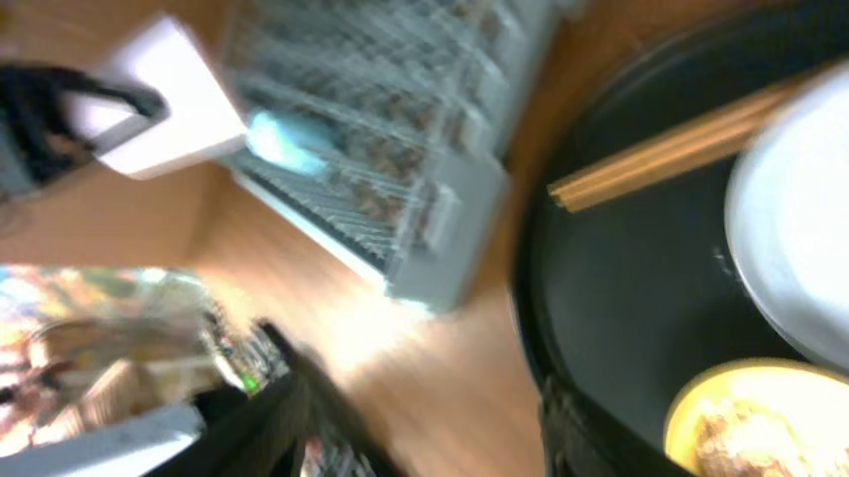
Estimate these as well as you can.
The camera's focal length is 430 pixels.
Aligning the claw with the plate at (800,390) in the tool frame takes 21.6 centimetres to the right and 11.0 centimetres down.
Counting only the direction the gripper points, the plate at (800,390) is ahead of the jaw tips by 11.5 centimetres.
